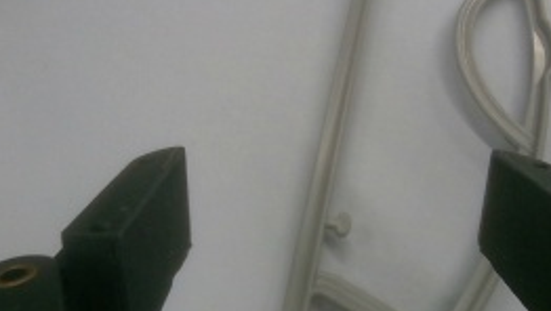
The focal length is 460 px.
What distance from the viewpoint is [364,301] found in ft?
0.590

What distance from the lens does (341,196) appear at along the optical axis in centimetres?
20.3

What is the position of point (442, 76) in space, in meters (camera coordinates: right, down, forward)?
(0.085, -0.040, 0.228)

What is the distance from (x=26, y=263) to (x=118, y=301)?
15 mm

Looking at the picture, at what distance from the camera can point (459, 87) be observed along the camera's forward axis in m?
0.225

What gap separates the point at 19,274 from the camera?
0.225 ft

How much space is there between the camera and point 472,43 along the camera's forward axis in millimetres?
232

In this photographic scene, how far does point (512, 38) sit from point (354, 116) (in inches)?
3.86

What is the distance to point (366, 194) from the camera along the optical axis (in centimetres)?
20.3

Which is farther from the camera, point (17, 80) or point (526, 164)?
point (17, 80)

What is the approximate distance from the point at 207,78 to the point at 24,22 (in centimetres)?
12.0

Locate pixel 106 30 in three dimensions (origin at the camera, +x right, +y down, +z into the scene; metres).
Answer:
(-0.095, -0.071, 0.260)

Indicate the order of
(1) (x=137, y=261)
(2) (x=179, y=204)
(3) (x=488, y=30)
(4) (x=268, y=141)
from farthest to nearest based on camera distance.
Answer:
(3) (x=488, y=30), (4) (x=268, y=141), (2) (x=179, y=204), (1) (x=137, y=261)

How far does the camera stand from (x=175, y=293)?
19.0 cm

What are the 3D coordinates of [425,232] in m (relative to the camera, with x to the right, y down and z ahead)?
(0.064, 0.033, 0.193)

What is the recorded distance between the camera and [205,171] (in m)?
0.214

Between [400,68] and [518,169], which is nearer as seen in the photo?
[518,169]

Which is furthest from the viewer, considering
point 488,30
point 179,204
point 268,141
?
point 488,30

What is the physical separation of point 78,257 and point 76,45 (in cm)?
21.8

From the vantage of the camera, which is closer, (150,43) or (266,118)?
(266,118)

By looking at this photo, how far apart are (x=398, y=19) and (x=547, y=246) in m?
0.194

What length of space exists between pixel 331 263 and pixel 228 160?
0.221 ft

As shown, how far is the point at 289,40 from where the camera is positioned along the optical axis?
0.809 feet
